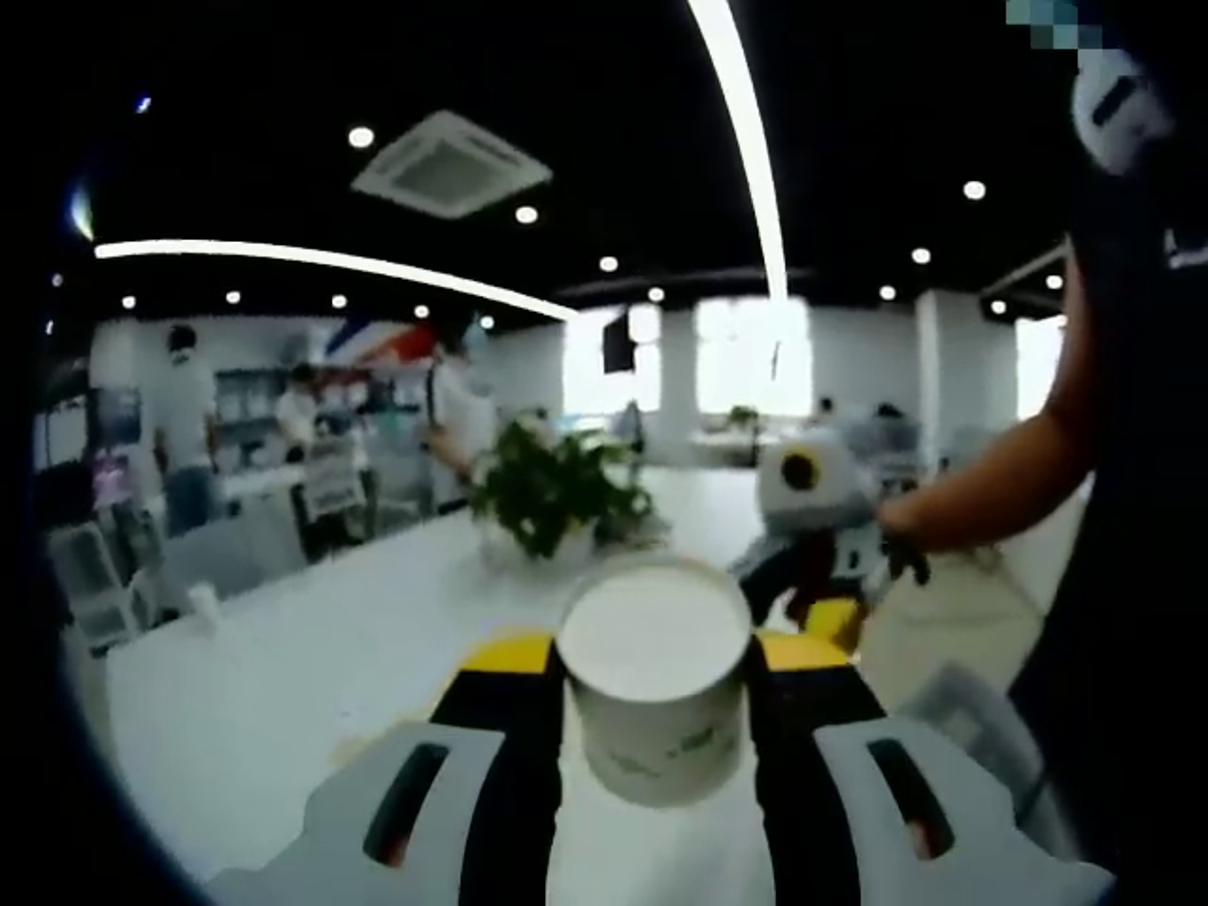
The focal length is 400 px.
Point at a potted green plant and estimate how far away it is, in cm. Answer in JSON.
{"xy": [548, 489], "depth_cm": 76.0}
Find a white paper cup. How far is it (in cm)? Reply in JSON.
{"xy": [655, 631], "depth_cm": 10.2}
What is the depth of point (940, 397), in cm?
354.1
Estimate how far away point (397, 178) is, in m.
1.524
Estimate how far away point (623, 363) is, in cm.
223.8
